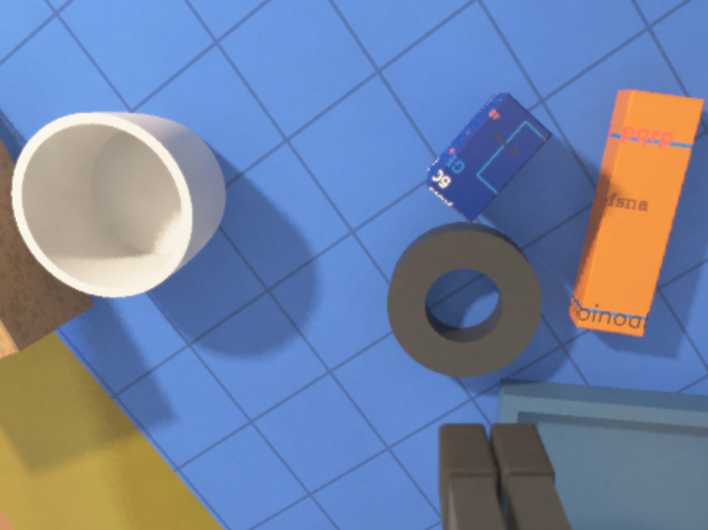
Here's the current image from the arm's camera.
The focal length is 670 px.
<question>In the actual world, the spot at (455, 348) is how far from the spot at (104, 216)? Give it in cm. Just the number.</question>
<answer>16.3</answer>
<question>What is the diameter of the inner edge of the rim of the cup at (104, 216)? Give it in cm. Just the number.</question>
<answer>6.0</answer>
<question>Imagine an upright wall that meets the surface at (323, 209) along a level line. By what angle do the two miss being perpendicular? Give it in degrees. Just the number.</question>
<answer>0</answer>
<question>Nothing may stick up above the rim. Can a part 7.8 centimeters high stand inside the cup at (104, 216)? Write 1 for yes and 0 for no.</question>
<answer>0</answer>
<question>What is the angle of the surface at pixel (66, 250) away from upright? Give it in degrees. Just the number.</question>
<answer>1</answer>
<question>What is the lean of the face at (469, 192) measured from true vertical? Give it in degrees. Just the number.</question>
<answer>90</answer>
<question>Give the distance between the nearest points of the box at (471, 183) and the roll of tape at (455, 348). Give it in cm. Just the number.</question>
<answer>0.9</answer>
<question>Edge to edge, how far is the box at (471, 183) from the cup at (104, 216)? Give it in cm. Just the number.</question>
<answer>8.4</answer>
